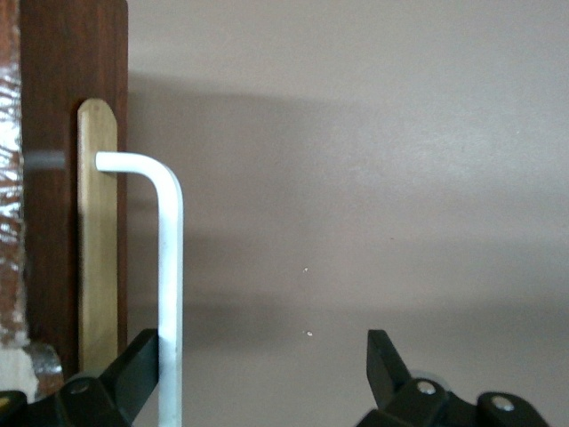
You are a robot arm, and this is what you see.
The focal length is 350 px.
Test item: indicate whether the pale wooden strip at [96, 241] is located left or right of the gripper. left
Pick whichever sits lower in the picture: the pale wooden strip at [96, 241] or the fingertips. the fingertips
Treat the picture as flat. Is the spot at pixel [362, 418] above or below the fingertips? below
